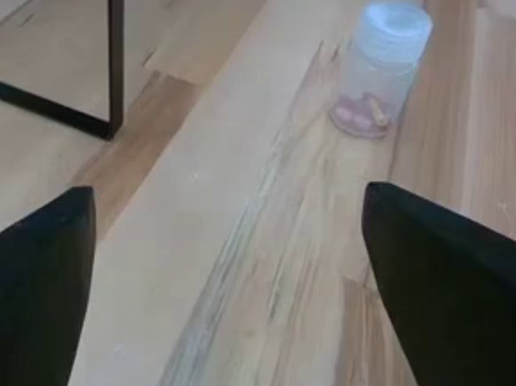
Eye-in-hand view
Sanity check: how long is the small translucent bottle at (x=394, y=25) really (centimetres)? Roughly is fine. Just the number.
7

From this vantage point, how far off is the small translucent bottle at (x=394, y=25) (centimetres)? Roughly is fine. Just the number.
26

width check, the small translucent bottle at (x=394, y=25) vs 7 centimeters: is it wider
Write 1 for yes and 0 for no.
0

